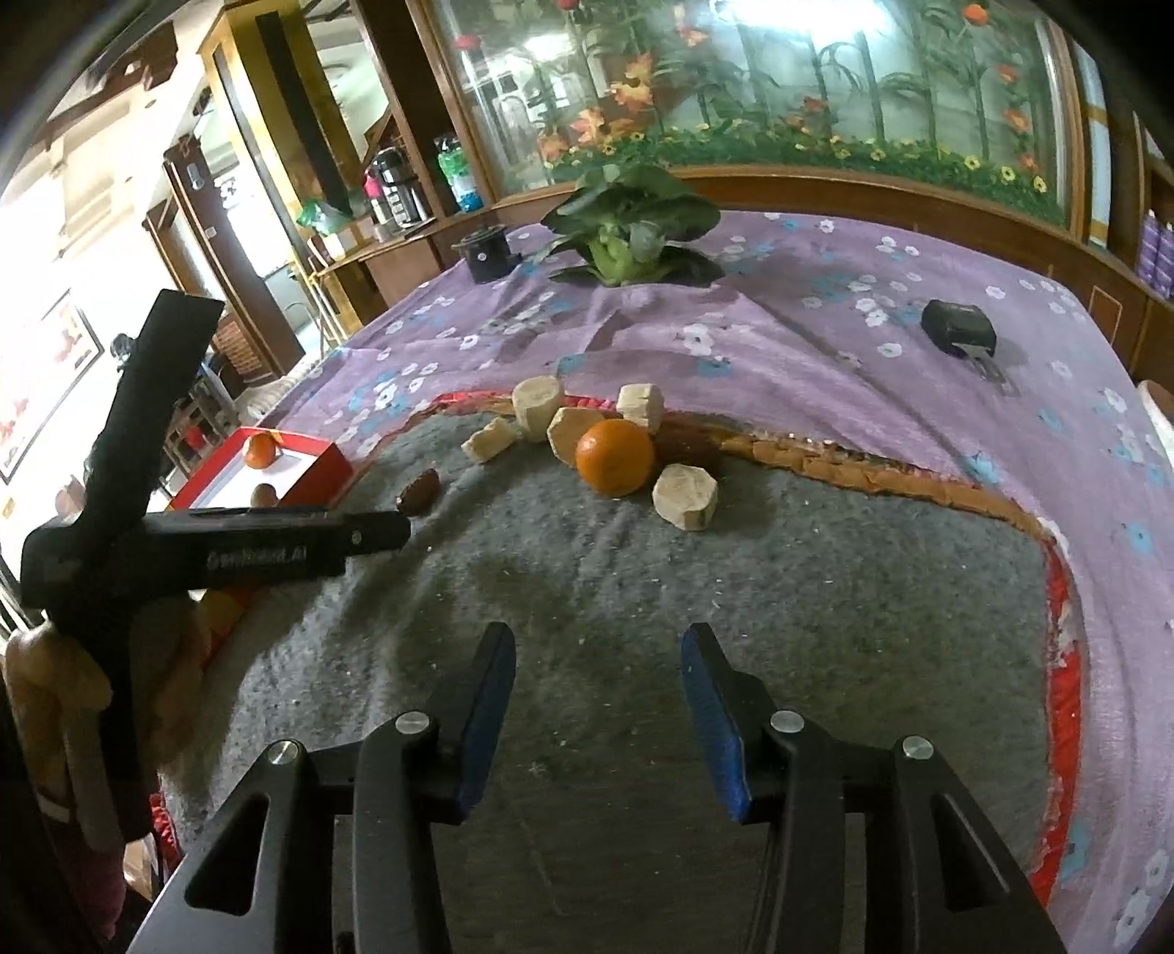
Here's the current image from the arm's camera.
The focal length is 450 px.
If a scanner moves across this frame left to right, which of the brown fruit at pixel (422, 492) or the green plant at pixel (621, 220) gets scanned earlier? the brown fruit
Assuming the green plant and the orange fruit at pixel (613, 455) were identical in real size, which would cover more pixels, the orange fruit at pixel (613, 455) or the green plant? the orange fruit
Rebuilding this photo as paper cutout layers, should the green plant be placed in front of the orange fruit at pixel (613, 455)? no
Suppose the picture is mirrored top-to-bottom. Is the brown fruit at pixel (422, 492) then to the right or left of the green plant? left
